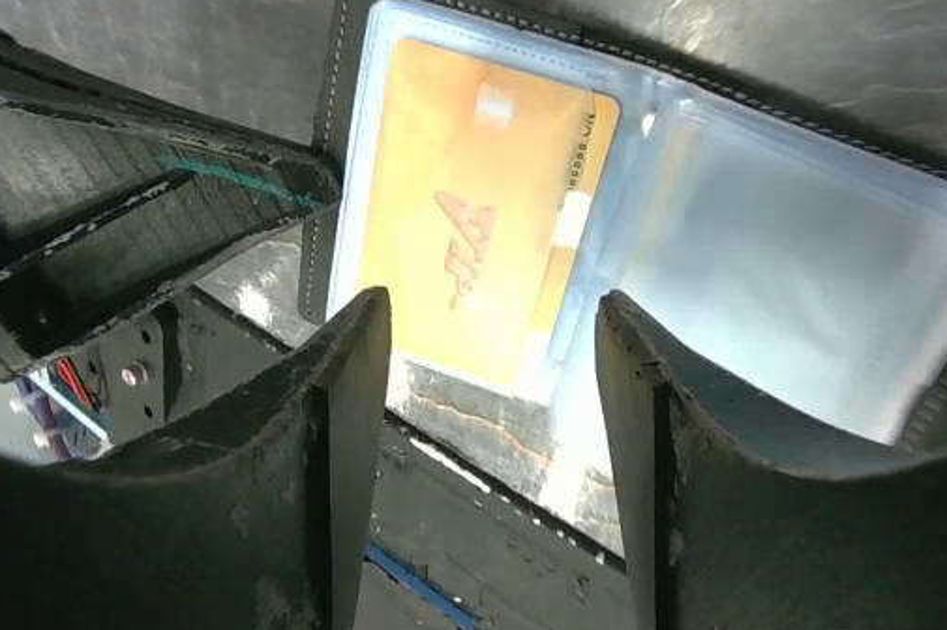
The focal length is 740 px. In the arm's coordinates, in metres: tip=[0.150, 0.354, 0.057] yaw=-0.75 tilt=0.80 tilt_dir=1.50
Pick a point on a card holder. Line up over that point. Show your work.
Card holder: at (807, 276)
Spot straight below the gripper: (572, 257)
Gap right in the image ~ 0.052 m
Gap up in the image ~ 0.003 m
Image right, in the arm's axes = (cos(yaw), sin(yaw)) = (cos(-0.75), sin(-0.75)) = (0.732, -0.682)
Image up, in the arm's axes = (-sin(yaw), cos(yaw)) = (0.682, 0.732)
Move = gap right * image right + gap up * image up = 0.052 * (0.732, -0.682) + 0.003 * (0.682, 0.732) = (0.040, -0.033) m
Target = tip + move = (0.150, 0.354) + (0.040, -0.033) = (0.190, 0.321) m
Distance to move = sqrt(0.040**2 + (-0.033)**2) = 0.052 m
Lined up to begin with (within 0.02 m)? 0.052 >= 0.02, so no
